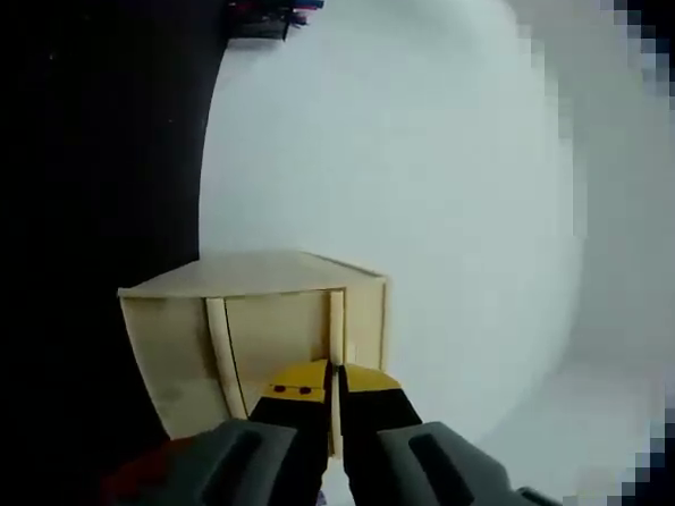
more distant: the surface at <246, 226> or the surface at <407, 144> - The surface at <407, 144>
distant one of the surface at <192, 170>, the surface at <355, 256> - The surface at <355, 256>
the surface at <239, 327> z distance from camera - 4.0 inches
more distant of the surface at <205, 320> / the surface at <159, 199> - The surface at <159, 199>
distance between the surface at <407, 144> and the surface at <192, 170> - 13.0 inches
distance between the surface at <159, 199> and the surface at <239, 327> - 4.9 inches
the surface at <246, 226> distance from the surface at <355, 256> - 6.3 inches
